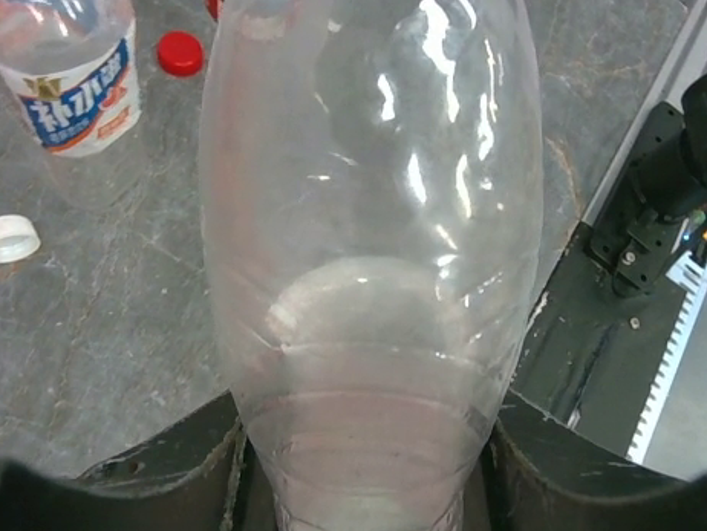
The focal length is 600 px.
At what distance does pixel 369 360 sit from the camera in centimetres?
7.5

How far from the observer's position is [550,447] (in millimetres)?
82

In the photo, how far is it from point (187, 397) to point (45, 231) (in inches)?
5.35

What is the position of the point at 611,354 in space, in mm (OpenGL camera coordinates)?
(201, -69, -455)

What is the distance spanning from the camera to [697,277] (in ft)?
1.665

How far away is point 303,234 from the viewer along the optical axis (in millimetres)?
76

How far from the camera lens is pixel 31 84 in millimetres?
262

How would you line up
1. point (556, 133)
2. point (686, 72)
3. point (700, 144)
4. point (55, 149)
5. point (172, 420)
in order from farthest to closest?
point (686, 72) > point (556, 133) > point (700, 144) > point (172, 420) > point (55, 149)

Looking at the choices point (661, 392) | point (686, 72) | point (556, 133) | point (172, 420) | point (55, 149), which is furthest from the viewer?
point (686, 72)

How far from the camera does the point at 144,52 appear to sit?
0.439 m

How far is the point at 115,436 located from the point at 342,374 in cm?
31.9

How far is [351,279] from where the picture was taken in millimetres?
75

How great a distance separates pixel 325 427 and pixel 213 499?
16 millimetres

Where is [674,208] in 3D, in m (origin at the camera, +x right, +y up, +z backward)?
(0.266, 0.047, -0.484)

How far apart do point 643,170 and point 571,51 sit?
0.476 feet

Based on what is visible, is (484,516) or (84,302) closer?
(484,516)

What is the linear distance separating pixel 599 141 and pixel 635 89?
0.086m

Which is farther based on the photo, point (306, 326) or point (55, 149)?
point (55, 149)

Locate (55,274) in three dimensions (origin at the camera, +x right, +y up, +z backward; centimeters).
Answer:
(-18.1, -0.6, -37.2)

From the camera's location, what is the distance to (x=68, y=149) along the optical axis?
311mm

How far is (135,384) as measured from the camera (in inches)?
14.26

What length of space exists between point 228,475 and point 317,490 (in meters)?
0.012

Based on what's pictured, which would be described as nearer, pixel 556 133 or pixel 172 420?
pixel 172 420
